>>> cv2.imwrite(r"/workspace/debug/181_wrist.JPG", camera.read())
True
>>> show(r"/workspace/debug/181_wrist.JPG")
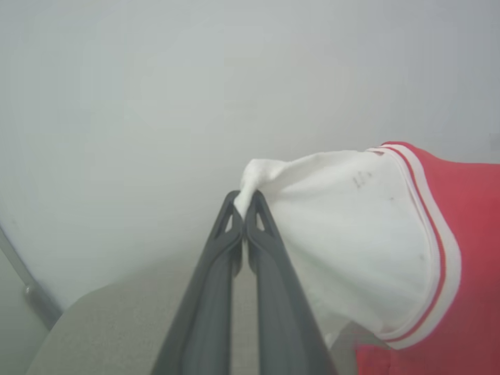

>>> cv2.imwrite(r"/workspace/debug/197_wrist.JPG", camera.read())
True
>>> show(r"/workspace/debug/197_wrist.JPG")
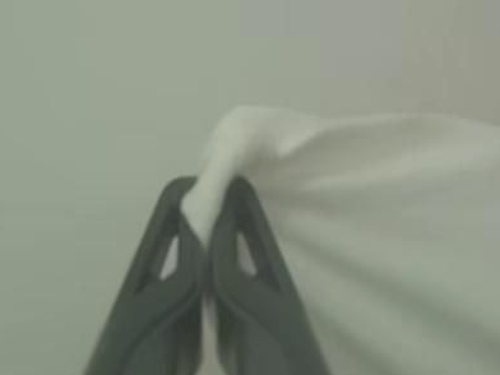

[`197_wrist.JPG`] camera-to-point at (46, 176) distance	28.9 cm
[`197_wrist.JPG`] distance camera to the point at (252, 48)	27.4 cm
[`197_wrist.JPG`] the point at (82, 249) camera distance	30.0 cm
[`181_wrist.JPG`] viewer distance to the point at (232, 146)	59.8 cm
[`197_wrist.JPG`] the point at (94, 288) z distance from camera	30.6 cm
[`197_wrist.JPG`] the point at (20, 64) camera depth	27.2 cm
